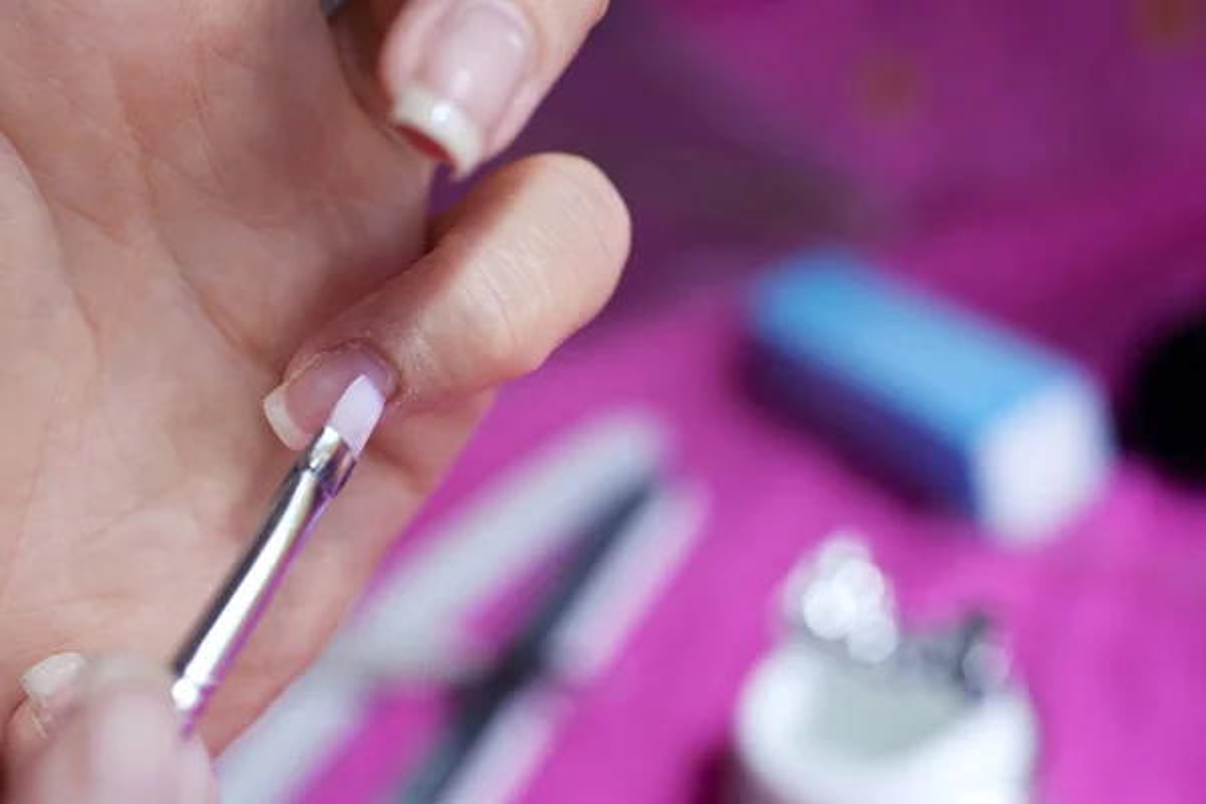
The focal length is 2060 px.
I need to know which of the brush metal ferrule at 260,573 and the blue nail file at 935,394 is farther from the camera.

the blue nail file

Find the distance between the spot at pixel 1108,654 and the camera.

34.9 cm

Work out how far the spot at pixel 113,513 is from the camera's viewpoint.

26.1 cm

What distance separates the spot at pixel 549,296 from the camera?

24.0 cm

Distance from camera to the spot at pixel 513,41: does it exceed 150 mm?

yes

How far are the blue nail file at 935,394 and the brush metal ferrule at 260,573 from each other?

19.5 cm

